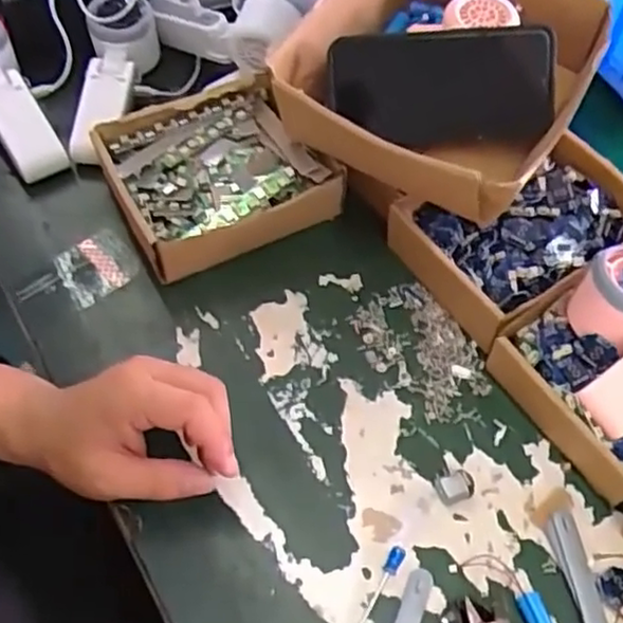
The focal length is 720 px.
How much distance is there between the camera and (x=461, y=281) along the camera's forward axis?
20.71 inches

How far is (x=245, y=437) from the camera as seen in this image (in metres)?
0.507

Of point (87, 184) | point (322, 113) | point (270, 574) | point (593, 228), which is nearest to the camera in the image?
point (270, 574)

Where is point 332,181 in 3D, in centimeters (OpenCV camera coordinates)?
(1.7, -10.1, 56.3)

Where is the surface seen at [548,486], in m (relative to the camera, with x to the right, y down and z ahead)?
(0.164, 0.121, 0.491)

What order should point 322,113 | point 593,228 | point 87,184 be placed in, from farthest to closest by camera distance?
point 87,184
point 593,228
point 322,113

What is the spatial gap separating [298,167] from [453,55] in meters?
0.143

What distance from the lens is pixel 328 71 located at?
1.879ft

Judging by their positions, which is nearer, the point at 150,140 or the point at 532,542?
the point at 532,542

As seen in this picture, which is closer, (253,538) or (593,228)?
(253,538)

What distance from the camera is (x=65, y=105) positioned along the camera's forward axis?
644 millimetres

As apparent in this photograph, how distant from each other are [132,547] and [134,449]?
76 millimetres

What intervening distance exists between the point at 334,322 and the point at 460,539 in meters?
0.186

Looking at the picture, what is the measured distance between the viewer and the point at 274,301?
563 millimetres

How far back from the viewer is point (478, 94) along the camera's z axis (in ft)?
1.875

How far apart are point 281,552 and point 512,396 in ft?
0.641

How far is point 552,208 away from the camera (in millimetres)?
567

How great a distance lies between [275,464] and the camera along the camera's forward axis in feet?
1.627

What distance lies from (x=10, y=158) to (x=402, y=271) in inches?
13.64

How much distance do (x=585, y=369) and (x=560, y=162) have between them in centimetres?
18.4

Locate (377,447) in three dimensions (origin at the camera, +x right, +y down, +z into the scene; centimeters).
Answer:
(4.6, 9.6, 50.3)

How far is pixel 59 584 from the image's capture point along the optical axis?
1.935 ft

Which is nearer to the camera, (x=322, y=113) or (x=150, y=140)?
(x=322, y=113)
